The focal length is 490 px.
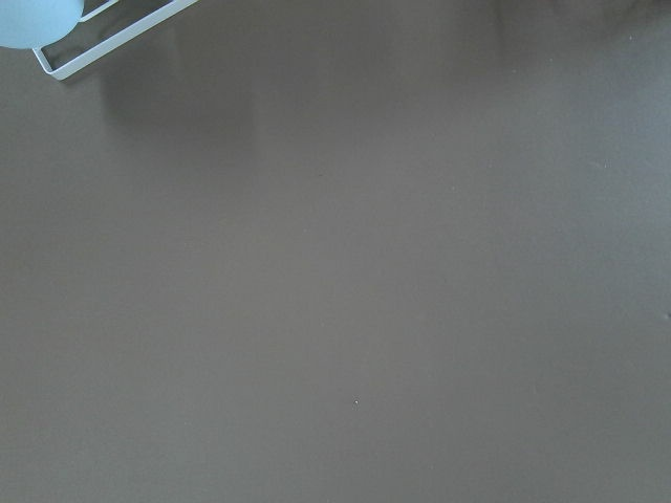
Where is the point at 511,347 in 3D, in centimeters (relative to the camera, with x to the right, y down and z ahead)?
(14.2, 7.5, 39.5)

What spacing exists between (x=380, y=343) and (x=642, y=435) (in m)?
0.23

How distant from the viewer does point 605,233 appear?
39.6 centimetres

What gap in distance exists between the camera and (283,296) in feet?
1.30

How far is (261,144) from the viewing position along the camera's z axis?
1.303 feet

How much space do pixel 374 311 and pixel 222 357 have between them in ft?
0.42

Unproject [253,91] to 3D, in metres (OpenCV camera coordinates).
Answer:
(-0.067, -0.133, 0.397)

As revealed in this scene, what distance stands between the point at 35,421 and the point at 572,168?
48.4cm

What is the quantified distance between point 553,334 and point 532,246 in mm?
73

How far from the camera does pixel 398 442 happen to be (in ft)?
1.30

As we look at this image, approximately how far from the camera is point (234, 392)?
1.300 feet

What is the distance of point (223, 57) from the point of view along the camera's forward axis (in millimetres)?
397

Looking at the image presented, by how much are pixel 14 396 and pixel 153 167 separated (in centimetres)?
22.0

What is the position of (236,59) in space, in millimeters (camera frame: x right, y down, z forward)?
(-81, -159, 398)

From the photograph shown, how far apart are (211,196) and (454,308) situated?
0.22m

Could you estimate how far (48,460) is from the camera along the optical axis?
1.299ft

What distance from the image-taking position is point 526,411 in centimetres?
39.5

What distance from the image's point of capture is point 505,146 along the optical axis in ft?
1.30
